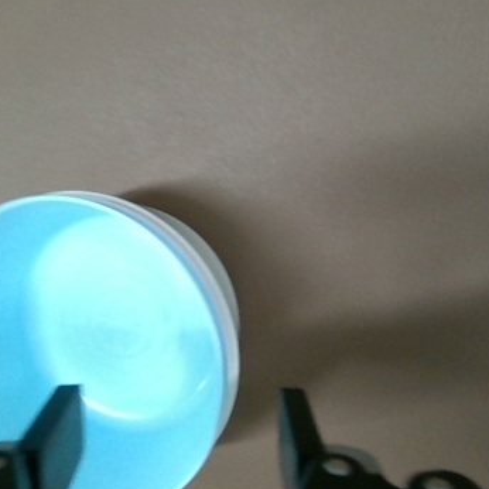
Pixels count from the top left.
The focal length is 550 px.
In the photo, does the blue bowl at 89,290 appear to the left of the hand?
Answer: Yes.
